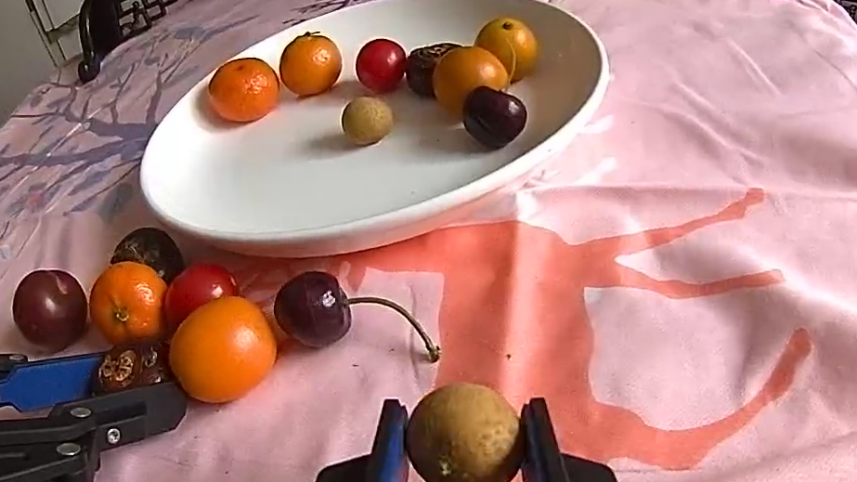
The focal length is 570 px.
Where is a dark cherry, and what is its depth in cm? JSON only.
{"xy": [494, 117], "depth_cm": 25.7}
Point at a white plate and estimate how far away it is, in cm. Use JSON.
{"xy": [282, 184], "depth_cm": 27.9}
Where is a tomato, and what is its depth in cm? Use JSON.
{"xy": [205, 280], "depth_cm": 21.2}
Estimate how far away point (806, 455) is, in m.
0.138
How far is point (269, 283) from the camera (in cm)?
23.8
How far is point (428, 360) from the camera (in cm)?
19.8
